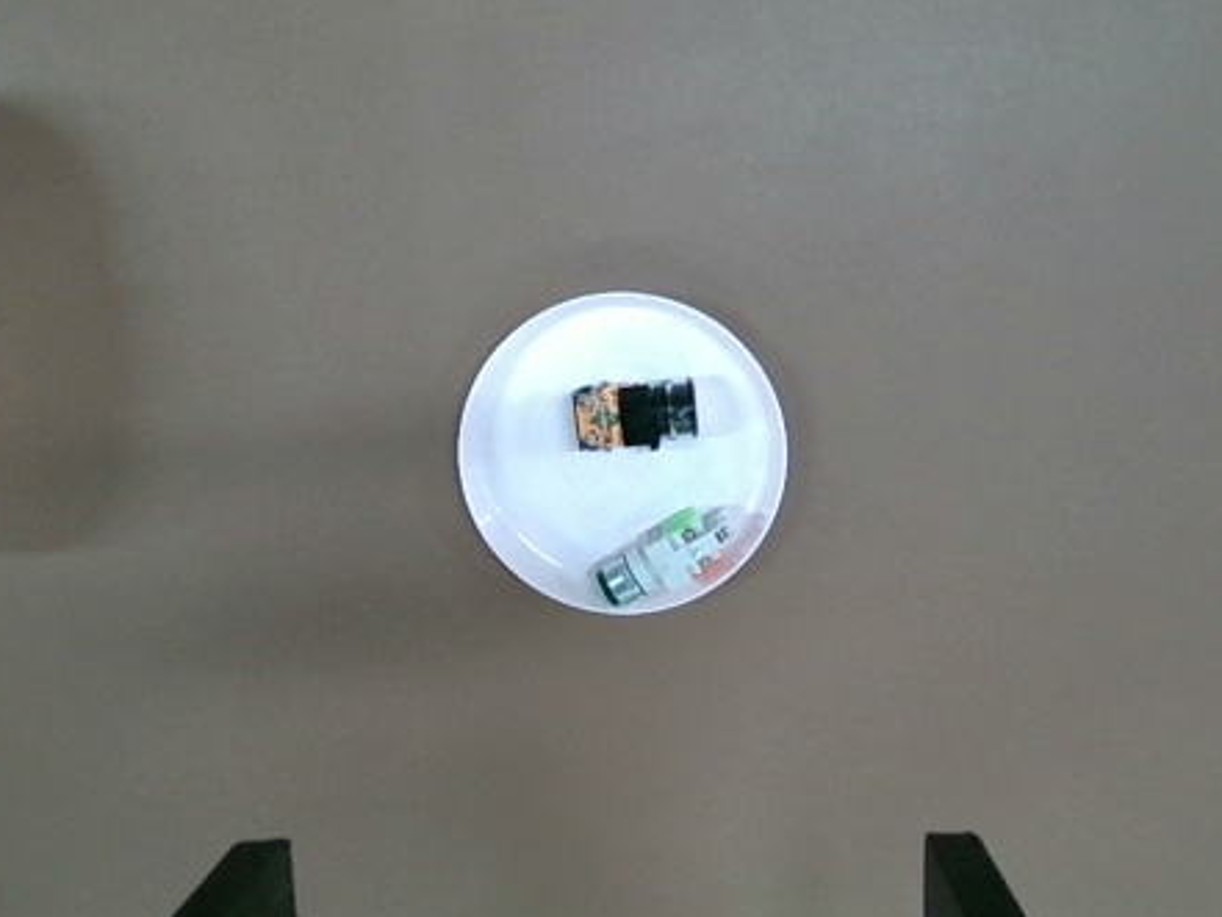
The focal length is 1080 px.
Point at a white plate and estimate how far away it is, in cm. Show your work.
Pixel: (552, 505)
Opposite edges: (458, 454), (785, 454)
Size in pixels = 785 - 458 = 327 px
True size ~ 18.5 cm
Depth = focal length * true size / size in pixels = 1080 * 18.5 / 327 = 61.1 cm
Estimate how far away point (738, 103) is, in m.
0.58
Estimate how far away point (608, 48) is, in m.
0.57
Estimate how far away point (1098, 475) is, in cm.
62.5
